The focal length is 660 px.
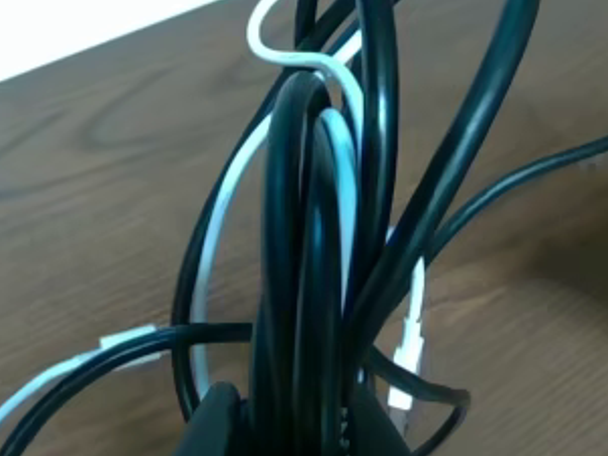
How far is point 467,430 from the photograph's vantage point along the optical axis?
303 mm

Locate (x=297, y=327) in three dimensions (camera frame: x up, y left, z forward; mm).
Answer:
(-13, 1, 84)

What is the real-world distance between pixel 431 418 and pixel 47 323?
20.3cm

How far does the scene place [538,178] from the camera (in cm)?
39.8

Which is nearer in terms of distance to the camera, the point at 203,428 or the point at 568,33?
the point at 203,428

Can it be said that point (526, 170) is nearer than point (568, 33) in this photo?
Yes

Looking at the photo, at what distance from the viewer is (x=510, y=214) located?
381 mm

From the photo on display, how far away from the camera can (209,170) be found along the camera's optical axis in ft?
1.37

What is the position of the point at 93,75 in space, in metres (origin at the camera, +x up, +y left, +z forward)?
(0.115, 0.159, 0.486)

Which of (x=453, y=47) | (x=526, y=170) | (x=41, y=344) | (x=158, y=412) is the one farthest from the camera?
(x=453, y=47)

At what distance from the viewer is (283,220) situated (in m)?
0.09

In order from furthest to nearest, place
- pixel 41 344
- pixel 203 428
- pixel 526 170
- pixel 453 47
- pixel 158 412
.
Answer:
pixel 453 47
pixel 526 170
pixel 41 344
pixel 158 412
pixel 203 428

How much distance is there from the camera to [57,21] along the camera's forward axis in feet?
1.58

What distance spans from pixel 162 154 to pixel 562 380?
0.27 meters

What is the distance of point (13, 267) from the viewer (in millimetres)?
376

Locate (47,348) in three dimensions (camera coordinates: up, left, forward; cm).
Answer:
(-6.2, 13.3, 34.2)

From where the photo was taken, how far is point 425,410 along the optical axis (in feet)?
1.02

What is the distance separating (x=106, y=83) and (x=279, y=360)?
438 mm

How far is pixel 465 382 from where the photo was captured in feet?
1.04

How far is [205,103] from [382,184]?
0.38 m

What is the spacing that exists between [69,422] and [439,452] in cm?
17.3

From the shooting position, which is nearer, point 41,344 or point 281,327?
point 281,327

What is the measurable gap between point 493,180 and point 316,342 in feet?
1.11
